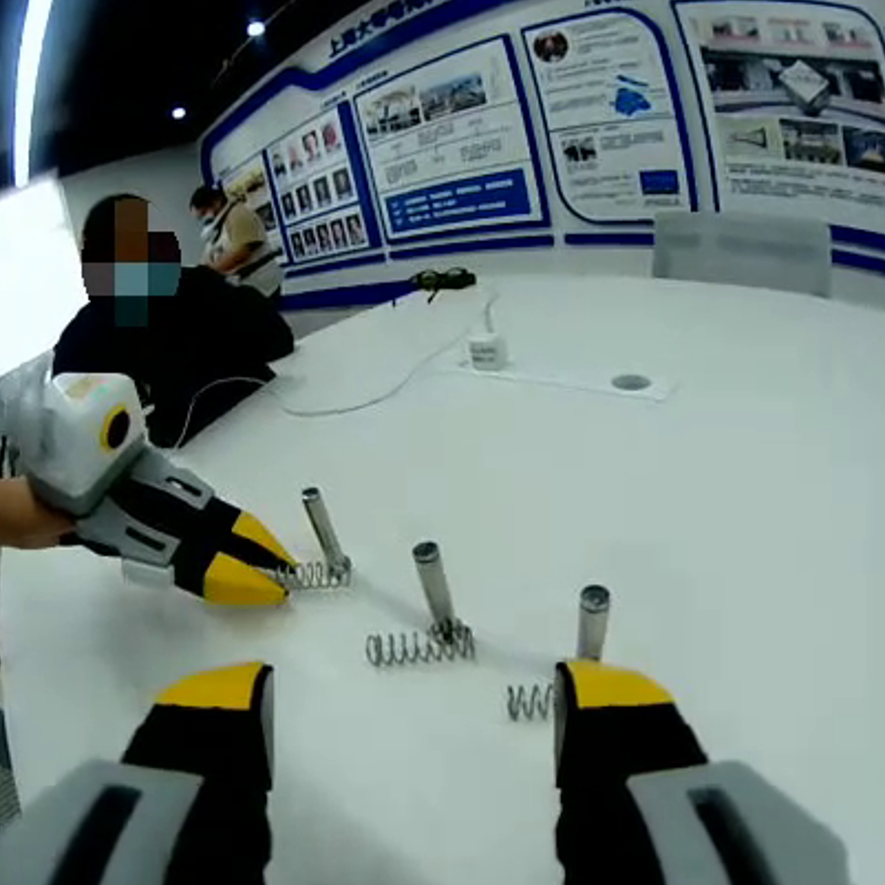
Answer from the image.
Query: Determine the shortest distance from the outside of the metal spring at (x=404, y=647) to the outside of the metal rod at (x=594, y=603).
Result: 6 cm
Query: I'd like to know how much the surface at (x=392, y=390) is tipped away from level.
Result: 0 deg
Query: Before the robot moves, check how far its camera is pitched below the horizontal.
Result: 28 deg
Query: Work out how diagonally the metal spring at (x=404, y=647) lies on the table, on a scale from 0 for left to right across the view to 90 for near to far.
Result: 3 deg
